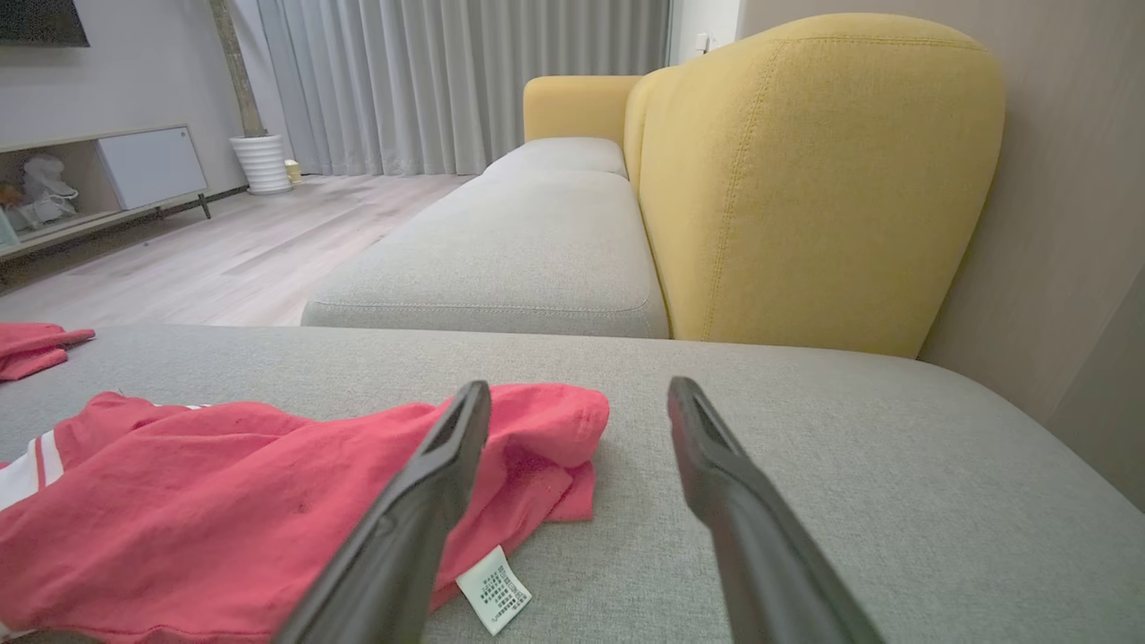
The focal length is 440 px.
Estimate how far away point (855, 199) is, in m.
0.46
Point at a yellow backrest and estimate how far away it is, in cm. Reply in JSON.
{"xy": [817, 159], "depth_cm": 45.0}
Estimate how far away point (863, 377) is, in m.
0.41
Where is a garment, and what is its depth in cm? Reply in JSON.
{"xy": [189, 515], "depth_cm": 19.8}
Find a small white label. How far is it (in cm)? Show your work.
Pixel: (495, 591)
Edge pixels: (472, 606), (516, 577)
Apparent size = √((516 − 472)² + (606 − 577)²) = 53 px
Real size ≈ 2.4 cm
Depth = focal length × real size / apparent size = 440 × 2.4 / 53 = 19.9 cm
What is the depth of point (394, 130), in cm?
355.1
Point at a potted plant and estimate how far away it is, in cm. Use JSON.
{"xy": [256, 146], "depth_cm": 290.6}
